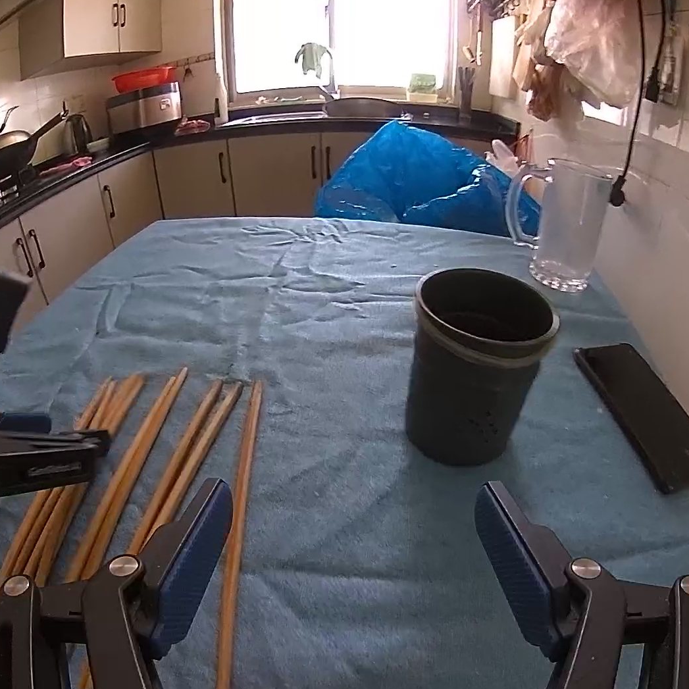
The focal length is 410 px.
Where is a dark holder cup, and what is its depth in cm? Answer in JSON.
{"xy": [482, 401], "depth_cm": 20.6}
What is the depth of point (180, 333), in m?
0.349
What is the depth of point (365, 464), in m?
0.248
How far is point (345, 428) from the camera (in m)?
0.269
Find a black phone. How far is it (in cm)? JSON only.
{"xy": [661, 432], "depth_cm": 24.9}
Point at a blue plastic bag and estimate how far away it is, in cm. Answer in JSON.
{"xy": [409, 176], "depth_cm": 74.6}
